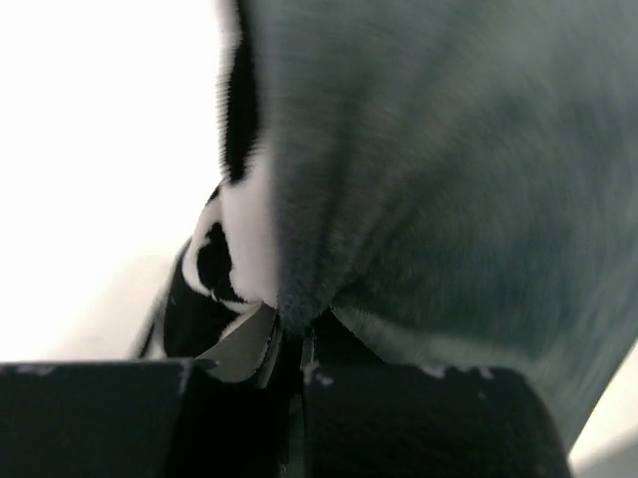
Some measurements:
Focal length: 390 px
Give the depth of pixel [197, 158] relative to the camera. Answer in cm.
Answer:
Approximately 31.8 centimetres
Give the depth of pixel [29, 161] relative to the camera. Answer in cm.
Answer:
Approximately 30.9 centimetres
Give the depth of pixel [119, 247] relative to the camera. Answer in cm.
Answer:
Approximately 33.0 centimetres
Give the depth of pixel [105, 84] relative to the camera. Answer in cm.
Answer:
Approximately 29.9 centimetres
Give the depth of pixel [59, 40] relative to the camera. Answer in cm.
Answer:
Approximately 29.0 centimetres
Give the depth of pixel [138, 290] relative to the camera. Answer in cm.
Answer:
Approximately 33.9 centimetres
